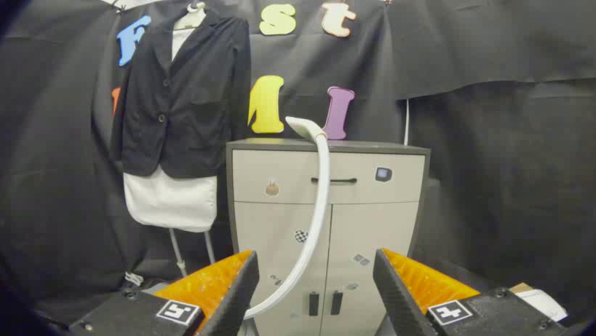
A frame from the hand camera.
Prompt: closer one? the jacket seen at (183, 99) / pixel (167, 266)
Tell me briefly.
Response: I'd say the jacket seen at (183, 99).

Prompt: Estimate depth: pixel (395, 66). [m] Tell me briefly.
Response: I'd estimate 1.019 m.

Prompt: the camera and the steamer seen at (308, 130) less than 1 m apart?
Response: Yep

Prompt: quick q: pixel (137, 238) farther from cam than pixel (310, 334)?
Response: Yep

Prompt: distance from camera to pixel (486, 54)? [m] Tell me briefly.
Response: Somewhere near 0.517 m.

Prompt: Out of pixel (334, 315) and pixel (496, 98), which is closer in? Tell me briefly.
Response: Pixel (496, 98), I think.

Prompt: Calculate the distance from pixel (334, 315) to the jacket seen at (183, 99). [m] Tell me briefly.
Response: Just about 0.935 m.

